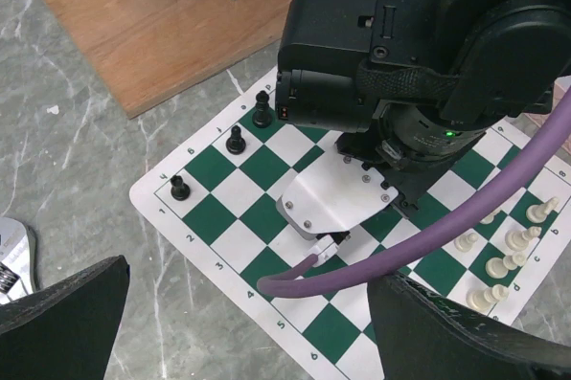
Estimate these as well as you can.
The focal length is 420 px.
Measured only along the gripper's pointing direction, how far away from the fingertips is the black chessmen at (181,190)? About 7.1 inches.
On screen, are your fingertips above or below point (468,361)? In the photo, the fingertips are above point (468,361).
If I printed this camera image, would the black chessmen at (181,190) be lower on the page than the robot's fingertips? No.
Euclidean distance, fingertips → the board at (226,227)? It measures 9.1 inches.
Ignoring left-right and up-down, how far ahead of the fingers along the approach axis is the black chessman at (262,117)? The black chessman at (262,117): 10.1 inches.
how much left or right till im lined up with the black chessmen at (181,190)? Probably 2.8 inches to the left.
